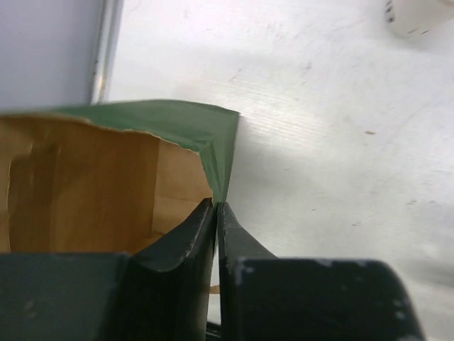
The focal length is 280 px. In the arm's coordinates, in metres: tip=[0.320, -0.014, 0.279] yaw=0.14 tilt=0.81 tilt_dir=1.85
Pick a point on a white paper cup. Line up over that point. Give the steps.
White paper cup: pixel (410, 18)
Where the gripper would land: (251, 169)
Gap right in the picture ≈ 0.182 m
Gap up in the picture ≈ 0.178 m
Picture right, in the arm's axes = (cos(yaw), sin(yaw)) = (cos(0.14), sin(0.14)) = (0.990, 0.140)
Picture up, in the arm's axes = (-sin(yaw), cos(yaw)) = (-0.140, 0.990)
Move = gap right * picture right + gap up * picture up = 0.182 * (0.990, 0.140) + 0.178 * (-0.140, 0.990) = (0.155, 0.202) m
Goal = tip + move = (0.320, -0.014) + (0.155, 0.202) = (0.475, 0.188) m
Length of the move = sqrt(0.155^2 + 0.202^2) = 0.255 m
Lined up to begin with (within 0.02 m)? 0.255 >= 0.02, so no
